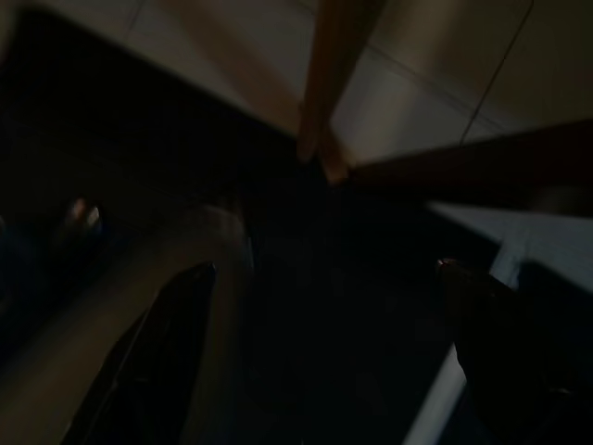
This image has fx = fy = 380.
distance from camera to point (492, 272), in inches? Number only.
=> 28.2
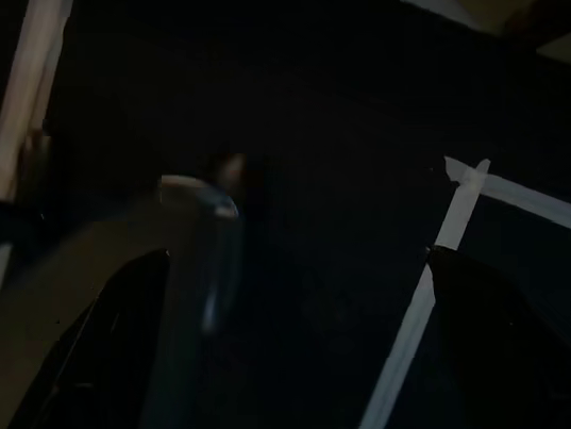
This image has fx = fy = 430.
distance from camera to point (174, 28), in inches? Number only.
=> 24.1
